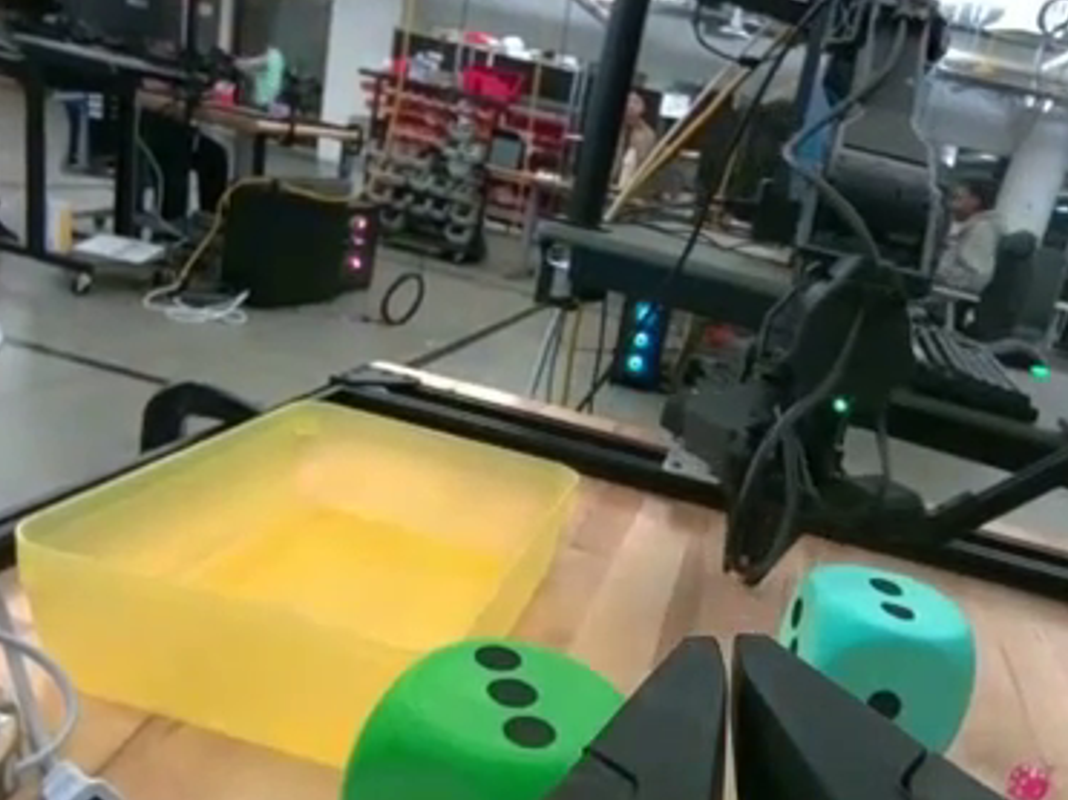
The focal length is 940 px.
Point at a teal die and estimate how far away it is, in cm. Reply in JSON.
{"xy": [876, 628], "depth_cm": 42.3}
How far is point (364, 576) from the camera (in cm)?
52.1
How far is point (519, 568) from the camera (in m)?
0.474
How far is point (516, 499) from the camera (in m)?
0.580
